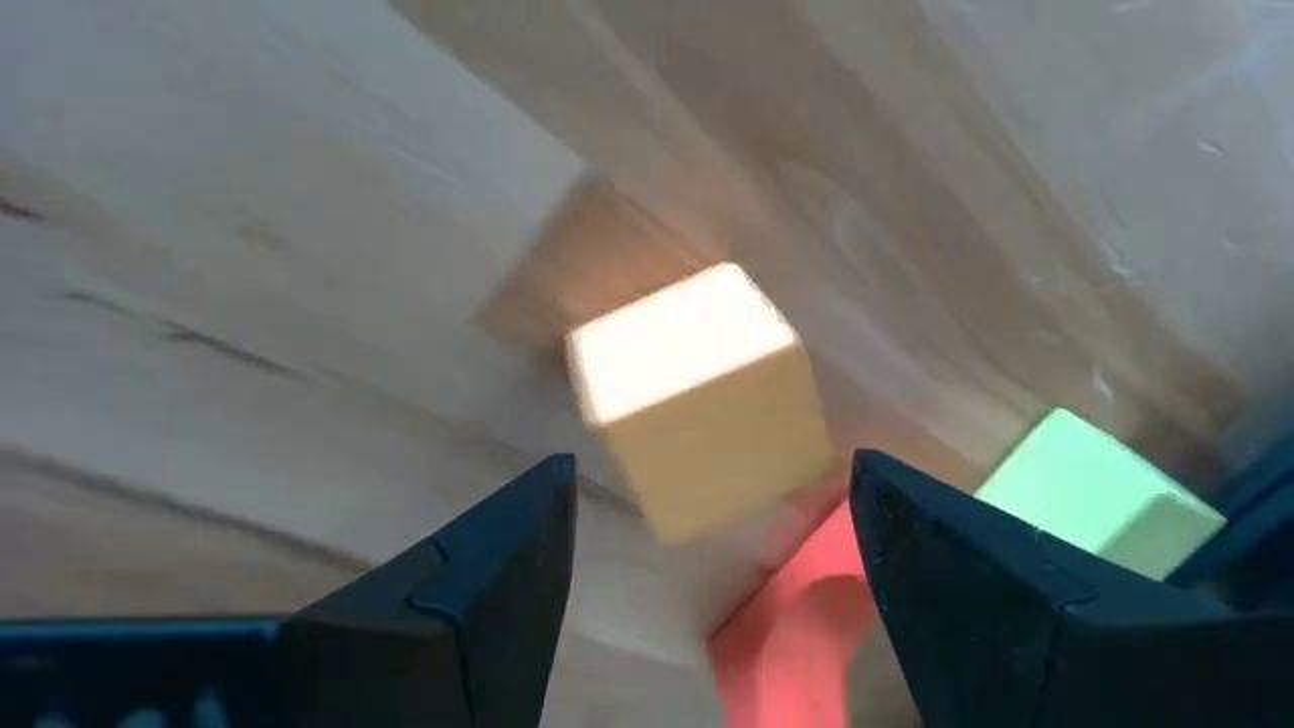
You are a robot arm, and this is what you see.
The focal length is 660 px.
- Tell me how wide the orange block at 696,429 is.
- 0.031 m
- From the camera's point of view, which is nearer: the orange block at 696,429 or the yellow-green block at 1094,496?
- The orange block
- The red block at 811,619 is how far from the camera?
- 0.159 m
